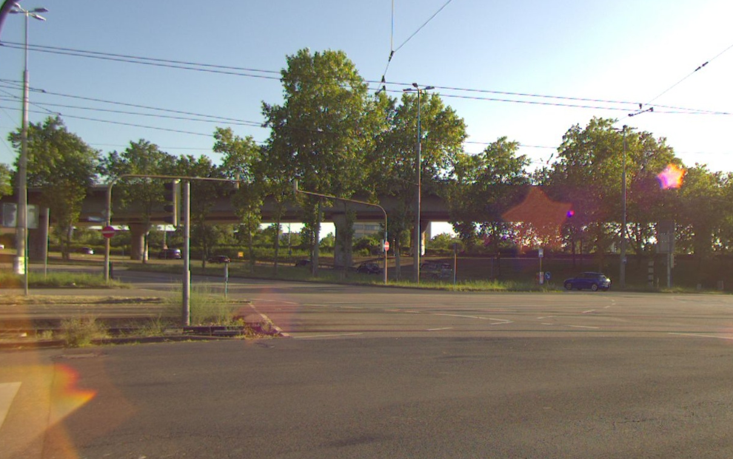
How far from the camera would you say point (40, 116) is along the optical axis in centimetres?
6992

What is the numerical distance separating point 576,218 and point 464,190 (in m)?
15.3

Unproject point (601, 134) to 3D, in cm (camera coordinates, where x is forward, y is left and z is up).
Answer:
(6332, -2576, 998)

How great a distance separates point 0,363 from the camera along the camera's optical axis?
8.23 m

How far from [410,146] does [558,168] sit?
29967mm

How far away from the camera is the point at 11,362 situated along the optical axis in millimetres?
8253

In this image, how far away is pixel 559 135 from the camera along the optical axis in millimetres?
69489

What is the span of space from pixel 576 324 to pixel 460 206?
2304 inches

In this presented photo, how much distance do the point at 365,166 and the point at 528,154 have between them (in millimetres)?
22845

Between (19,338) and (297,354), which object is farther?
(19,338)

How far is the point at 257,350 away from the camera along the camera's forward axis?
9458 mm

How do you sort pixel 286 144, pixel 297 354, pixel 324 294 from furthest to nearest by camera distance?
pixel 286 144 → pixel 324 294 → pixel 297 354

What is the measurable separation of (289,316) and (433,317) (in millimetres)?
3711

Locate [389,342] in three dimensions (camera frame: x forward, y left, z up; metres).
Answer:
(10.38, -0.41, -1.90)

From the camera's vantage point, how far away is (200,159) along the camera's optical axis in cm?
5511

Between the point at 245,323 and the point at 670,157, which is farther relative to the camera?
the point at 670,157

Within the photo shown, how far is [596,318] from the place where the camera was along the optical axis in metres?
15.7

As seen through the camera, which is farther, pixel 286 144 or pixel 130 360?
pixel 286 144

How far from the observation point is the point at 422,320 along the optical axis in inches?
578

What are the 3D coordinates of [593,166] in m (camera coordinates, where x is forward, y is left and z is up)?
(60.41, -23.67, 6.40)

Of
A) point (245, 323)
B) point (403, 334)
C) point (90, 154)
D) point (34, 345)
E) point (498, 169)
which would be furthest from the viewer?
point (90, 154)

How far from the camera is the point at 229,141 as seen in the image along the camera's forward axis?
50.9 meters

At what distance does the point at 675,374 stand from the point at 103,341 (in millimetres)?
8964
